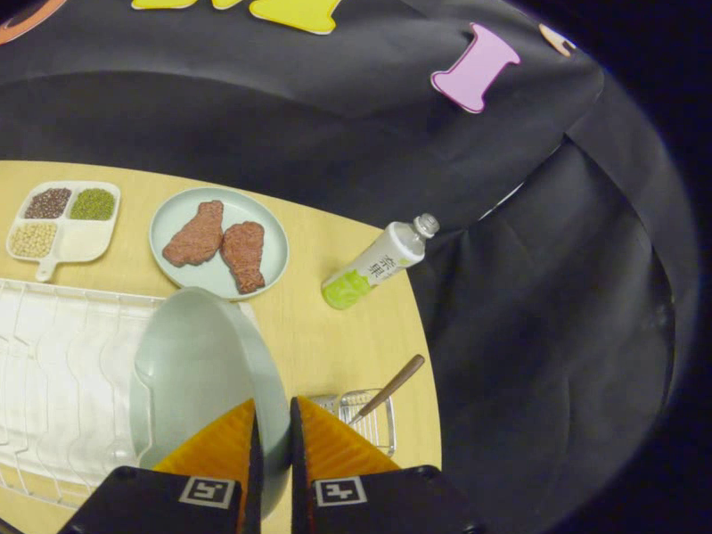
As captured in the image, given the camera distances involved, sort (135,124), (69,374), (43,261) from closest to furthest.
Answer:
(69,374), (43,261), (135,124)

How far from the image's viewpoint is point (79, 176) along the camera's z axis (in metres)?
0.29

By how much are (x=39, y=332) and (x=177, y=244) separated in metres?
0.23

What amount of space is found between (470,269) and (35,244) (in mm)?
1030

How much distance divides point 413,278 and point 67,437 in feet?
3.41

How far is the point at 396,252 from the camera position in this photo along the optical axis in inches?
13.63

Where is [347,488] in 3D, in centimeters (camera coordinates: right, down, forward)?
(0.4, 7.1, 5.8)

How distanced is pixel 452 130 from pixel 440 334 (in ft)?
2.29

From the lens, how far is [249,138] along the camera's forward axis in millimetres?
461

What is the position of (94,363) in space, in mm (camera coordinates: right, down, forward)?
(-266, 115, 188)

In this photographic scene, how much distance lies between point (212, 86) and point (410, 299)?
0.60m

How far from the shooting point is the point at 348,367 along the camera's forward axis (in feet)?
1.36

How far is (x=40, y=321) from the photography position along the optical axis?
159 mm

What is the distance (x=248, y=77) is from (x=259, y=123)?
0.11m

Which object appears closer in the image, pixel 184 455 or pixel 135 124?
pixel 184 455

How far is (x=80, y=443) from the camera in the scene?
0.12m

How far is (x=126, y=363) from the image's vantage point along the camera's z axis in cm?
21.5

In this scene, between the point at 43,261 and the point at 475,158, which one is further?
the point at 475,158

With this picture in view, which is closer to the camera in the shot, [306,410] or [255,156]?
[306,410]

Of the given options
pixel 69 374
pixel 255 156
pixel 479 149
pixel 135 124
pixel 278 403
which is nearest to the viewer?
pixel 278 403

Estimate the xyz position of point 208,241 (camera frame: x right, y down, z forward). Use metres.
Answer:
(-0.199, -0.044, 0.354)

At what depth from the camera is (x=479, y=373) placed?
2.548 ft

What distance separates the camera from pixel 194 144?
0.43 m
